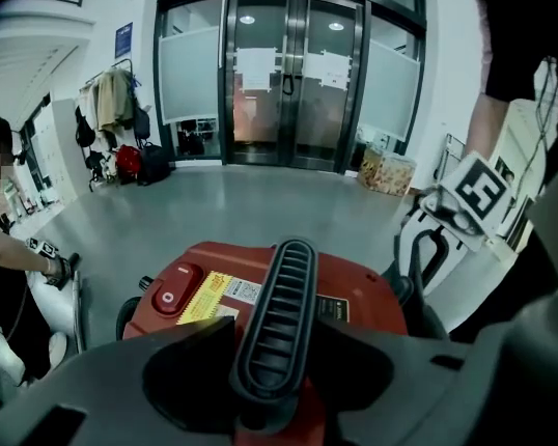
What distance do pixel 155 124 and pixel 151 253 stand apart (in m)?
2.15

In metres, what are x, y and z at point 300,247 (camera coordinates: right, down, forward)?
(0.016, 0.018, 0.117)

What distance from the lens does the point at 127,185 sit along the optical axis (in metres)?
1.57

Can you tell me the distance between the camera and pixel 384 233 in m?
1.05

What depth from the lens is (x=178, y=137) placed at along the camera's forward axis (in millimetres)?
1975

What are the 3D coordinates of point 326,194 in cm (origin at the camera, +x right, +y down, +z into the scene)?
(46.8, -28.6, 152.6)

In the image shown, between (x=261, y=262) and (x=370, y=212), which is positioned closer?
(x=261, y=262)

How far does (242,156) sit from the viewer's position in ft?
7.11

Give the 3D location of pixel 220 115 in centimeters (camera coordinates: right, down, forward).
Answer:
(-74.4, -143.1, 178.5)

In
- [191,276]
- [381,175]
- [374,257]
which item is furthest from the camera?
[381,175]

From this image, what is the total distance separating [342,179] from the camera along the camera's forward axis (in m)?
2.02

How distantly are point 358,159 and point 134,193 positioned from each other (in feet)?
9.61

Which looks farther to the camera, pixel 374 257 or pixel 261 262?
pixel 374 257

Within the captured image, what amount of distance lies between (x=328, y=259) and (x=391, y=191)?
217.7 cm

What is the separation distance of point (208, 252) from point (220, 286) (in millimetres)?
54

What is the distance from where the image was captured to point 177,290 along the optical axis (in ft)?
0.40

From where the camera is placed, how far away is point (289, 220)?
1082mm

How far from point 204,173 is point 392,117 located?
2.67 m

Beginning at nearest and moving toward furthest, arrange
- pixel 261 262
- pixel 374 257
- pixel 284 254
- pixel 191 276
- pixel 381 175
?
pixel 284 254
pixel 191 276
pixel 261 262
pixel 374 257
pixel 381 175

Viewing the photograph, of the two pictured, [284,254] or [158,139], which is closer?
[284,254]

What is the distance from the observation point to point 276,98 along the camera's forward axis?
1743 millimetres

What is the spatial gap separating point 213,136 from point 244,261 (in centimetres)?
242.2

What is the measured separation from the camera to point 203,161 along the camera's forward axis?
2140 millimetres
